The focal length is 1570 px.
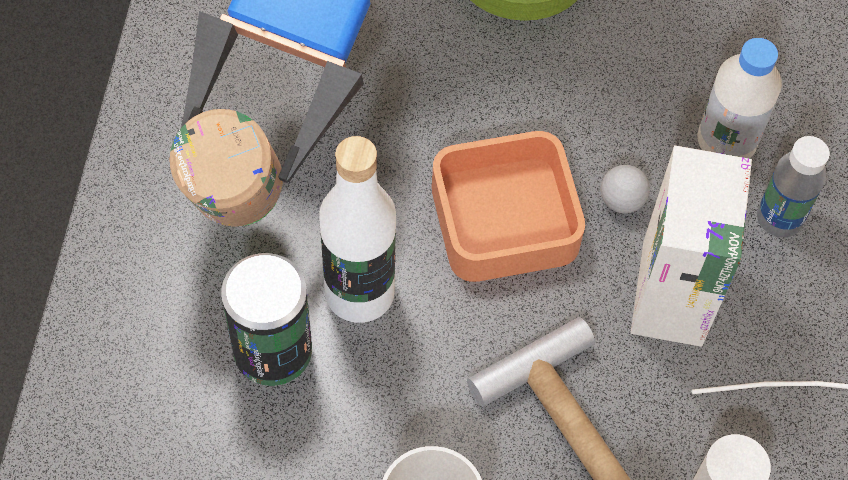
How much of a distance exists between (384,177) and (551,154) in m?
0.15

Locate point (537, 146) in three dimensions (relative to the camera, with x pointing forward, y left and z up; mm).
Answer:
(1398, -101, 83)

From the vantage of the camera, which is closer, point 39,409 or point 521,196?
point 39,409

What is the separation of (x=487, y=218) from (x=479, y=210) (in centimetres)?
1.1

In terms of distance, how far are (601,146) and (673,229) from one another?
0.790 feet

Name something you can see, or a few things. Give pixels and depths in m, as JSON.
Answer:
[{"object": "ball", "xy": [625, 189], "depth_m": 1.362}, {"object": "can", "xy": [268, 318], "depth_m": 1.207}]

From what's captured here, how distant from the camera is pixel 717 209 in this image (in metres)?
1.21

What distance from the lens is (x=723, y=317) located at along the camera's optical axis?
135.2 cm

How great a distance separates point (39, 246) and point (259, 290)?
122.6 cm

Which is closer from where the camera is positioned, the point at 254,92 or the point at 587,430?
the point at 587,430

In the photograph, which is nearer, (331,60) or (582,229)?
(331,60)

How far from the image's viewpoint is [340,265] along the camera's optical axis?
1.25 metres

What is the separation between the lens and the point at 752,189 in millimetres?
1411

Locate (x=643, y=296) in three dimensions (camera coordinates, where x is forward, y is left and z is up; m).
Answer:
(1.277, -0.178, -0.046)

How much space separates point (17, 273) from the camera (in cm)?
233.6

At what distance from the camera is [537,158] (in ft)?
4.65

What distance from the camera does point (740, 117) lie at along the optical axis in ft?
4.44

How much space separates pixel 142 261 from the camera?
1363mm
